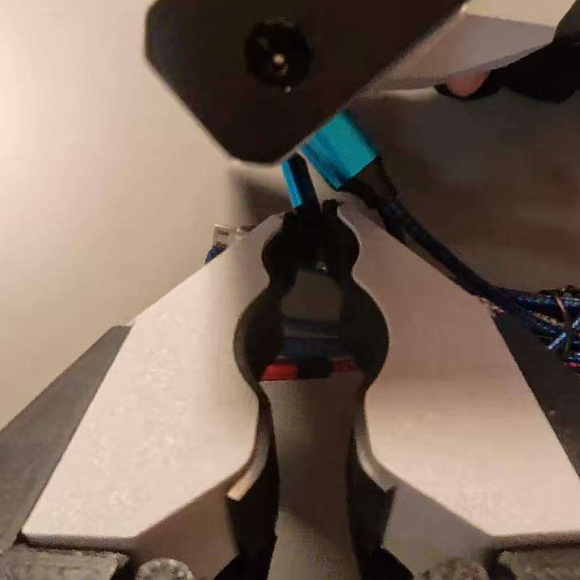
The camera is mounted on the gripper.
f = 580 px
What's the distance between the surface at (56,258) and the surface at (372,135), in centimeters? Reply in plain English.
The estimated distance from the surface at (372,135) to the surface at (56,258) is 16.0 centimeters.

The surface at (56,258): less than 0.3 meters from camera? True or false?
True

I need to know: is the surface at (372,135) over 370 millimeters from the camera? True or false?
False

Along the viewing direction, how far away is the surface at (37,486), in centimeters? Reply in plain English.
The surface at (37,486) appears at a camera distance of 7.2 centimeters.

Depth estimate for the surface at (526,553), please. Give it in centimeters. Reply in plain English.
The depth of the surface at (526,553) is 6.3 centimeters.

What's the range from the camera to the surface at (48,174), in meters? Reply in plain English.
From the viewpoint of this photo, the surface at (48,174) is 0.205 meters away.

